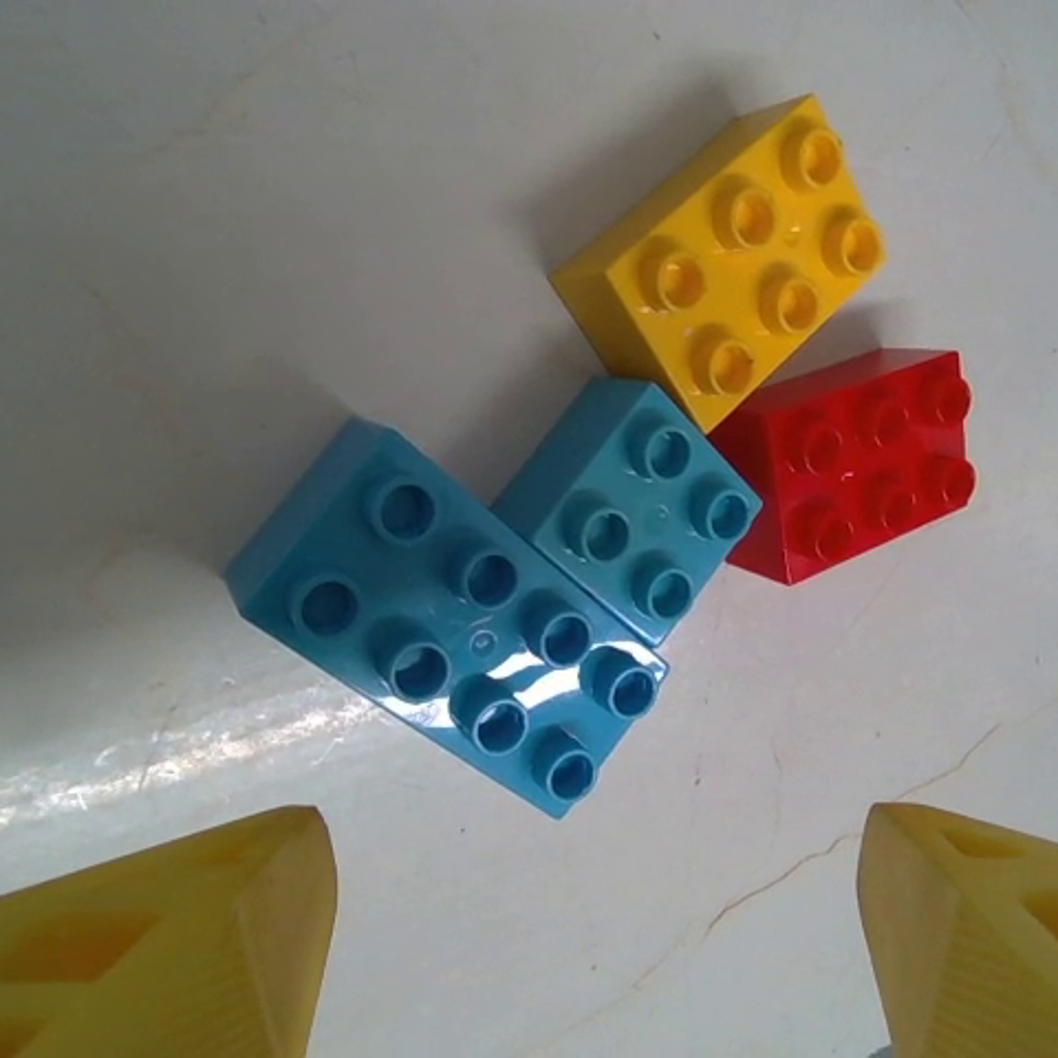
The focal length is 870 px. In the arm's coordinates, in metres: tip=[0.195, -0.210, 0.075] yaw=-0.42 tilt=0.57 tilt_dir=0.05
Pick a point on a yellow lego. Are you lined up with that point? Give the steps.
Yellow lego: at (719, 274)
Going straight down, the gripper lands at: (457, 718)
Offset right in the picture ≈ 0.047 m
Offset up in the picture ≈ 0.065 m
Picture right, in the arm's axes = (cos(yaw), sin(yaw)) = (cos(-0.42), sin(-0.42)) = (0.913, -0.408)
Picture up, in the arm's axes = (-sin(yaw), cos(yaw)) = (0.408, 0.913)
Move = offset right · picture right + offset up · picture up = 0.047 · (0.913, -0.408) + 0.065 · (0.408, 0.913) = (0.069, 0.040) m
Goal = tip + move = (0.195, -0.210) + (0.069, 0.040) = (0.264, -0.170) m
Distance to move = √(0.069² + 0.040²) = 0.080 m
Lined up (within 0.02 m)? 0.080 ≥ 0.02, so no
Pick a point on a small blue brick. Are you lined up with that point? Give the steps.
Small blue brick: at (627, 497)
Going straight down, the gripper lands at: (457, 718)
Offset right in the picture ≈ 0.030 m
Offset up in the picture ≈ 0.031 m
Picture right, in the arm's axes = (cos(yaw), sin(yaw)) = (cos(-0.42), sin(-0.42)) = (0.913, -0.408)
Picture up, in the arm's axes = (-sin(yaw), cos(yaw)) = (0.408, 0.913)
Move = offset right · picture right + offset up · picture up = 0.030 · (0.913, -0.408) + 0.031 · (0.408, 0.913) = (0.040, 0.016) m
Goal = tip + move = (0.195, -0.210) + (0.040, 0.016) = (0.235, -0.194) m
Distance to move = √(0.040² + 0.016²) = 0.043 m
Lined up (within 0.02 m)? 0.043 ≥ 0.02, so no
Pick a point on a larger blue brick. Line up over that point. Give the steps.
Larger blue brick: at (382, 571)
Going straight down, the gripper lands at: (457, 718)
Offset right in the picture ≈ -0.010 m
Offset up in the picture ≈ 0.024 m
Picture right, in the arm's axes = (cos(yaw), sin(yaw)) = (cos(-0.42), sin(-0.42)) = (0.913, -0.408)
Picture up, in the arm's axes = (-sin(yaw), cos(yaw)) = (0.408, 0.913)
Move = offset right · picture right + offset up · picture up = -0.010 · (0.913, -0.408) + 0.024 · (0.408, 0.913) = (0.001, 0.026) m
Goal = tip + move = (0.195, -0.210) + (0.001, 0.026) = (0.196, -0.184) m
Distance to move = √(0.001² + 0.026²) = 0.026 m
Lined up before moving (within 0.02 m)? 0.026 ≥ 0.02, so no
